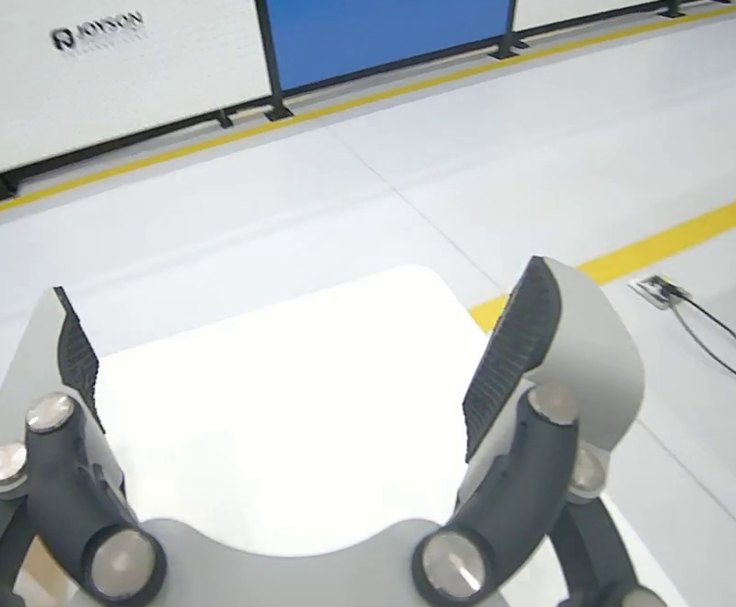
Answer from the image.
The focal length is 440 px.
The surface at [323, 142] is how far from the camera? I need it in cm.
198.7 cm.

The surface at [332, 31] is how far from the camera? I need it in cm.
214.6 cm.

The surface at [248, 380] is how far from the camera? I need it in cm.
48.0 cm.

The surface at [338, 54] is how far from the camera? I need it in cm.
223.8 cm.

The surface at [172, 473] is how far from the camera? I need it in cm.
41.6 cm.

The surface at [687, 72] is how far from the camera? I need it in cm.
228.4 cm.

